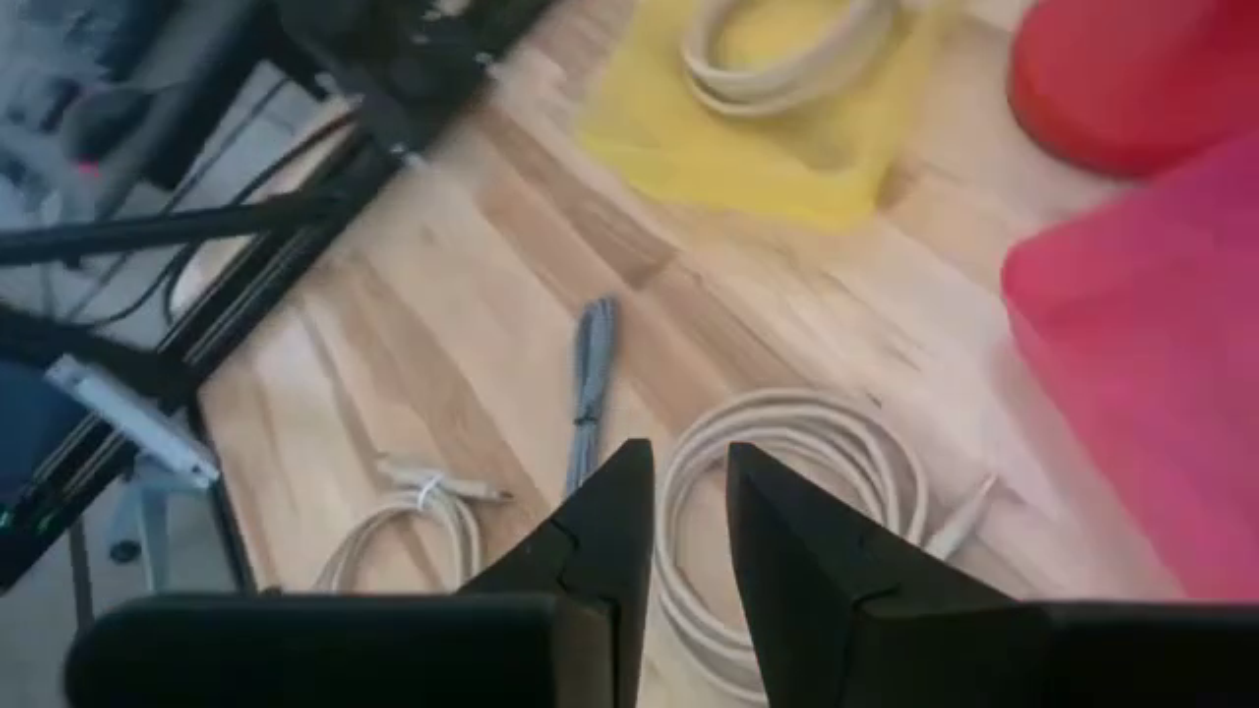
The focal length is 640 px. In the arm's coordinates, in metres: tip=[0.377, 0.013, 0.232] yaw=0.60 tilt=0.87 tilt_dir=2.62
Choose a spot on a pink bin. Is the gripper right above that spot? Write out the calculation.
Pink bin: at (1130, 284)
Spot straight below the gripper: (884, 571)
Gap right in the picture ≈ 0.130 m
Gap up in the picture ≈ 0.126 m
Picture right, in the arm's axes = (cos(yaw), sin(yaw)) = (cos(0.60), sin(0.60)) = (0.825, 0.565)
Picture up, in the arm's axes = (-sin(yaw), cos(yaw)) = (-0.565, 0.825)
Move = gap right × picture right + gap up × picture up = 0.130 × (0.825, 0.565) + 0.126 × (-0.565, 0.825) = (0.036, 0.177) m
New position = tip + move = (0.377, 0.013) + (0.036, 0.177) = (0.413, 0.190) m
Distance to move = √(0.036² + 0.177²) = 0.181 m
Lined up (within 0.02 m)? 0.181 ≥ 0.02, so no
